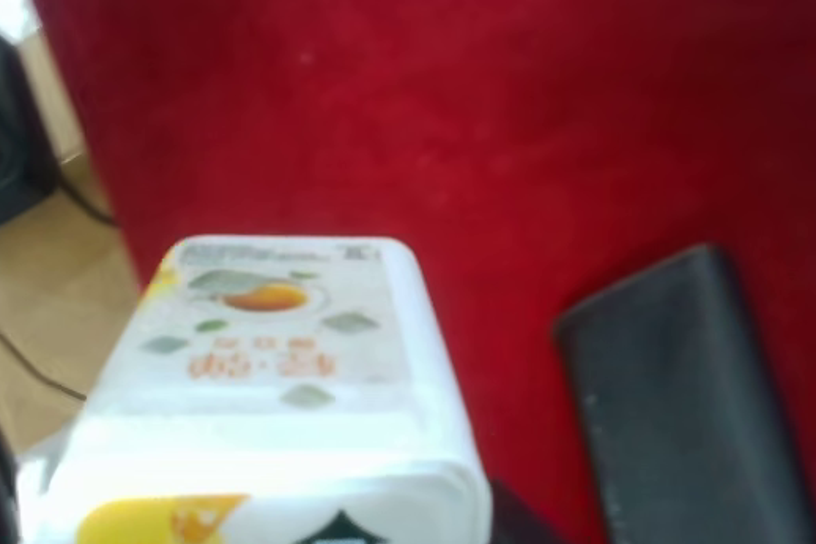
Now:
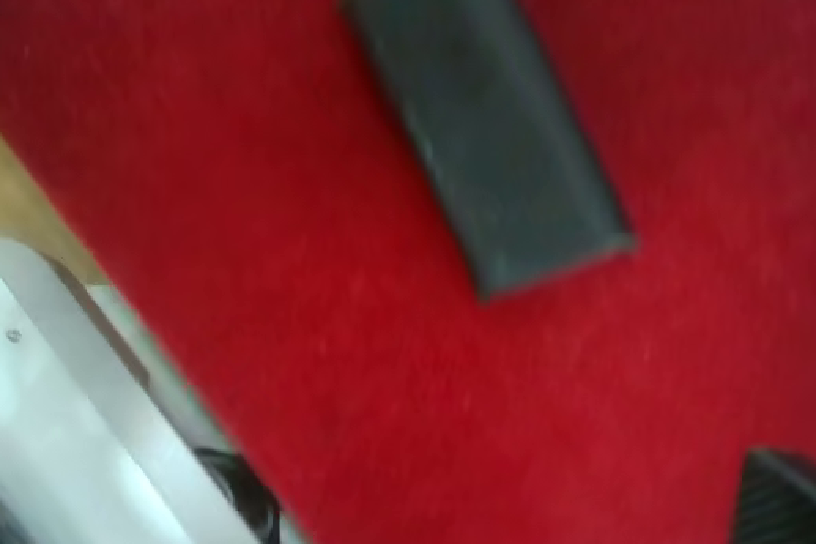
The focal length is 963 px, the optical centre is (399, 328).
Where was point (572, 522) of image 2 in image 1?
out of view
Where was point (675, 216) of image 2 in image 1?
out of view
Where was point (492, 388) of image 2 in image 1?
out of view
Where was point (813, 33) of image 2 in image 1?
out of view
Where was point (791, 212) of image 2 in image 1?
out of view
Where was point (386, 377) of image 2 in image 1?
out of view
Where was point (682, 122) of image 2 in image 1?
out of view
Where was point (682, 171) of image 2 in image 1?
out of view
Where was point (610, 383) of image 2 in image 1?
out of view
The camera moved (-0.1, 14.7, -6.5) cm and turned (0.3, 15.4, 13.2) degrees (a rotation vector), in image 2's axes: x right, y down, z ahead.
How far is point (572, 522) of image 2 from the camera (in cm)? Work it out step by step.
In image 1: out of view, so can't triangulate
Estimated depth ≈ 40.3 cm
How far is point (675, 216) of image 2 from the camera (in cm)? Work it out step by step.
In image 1: out of view, so can't triangulate
Estimated depth ≈ 41.6 cm
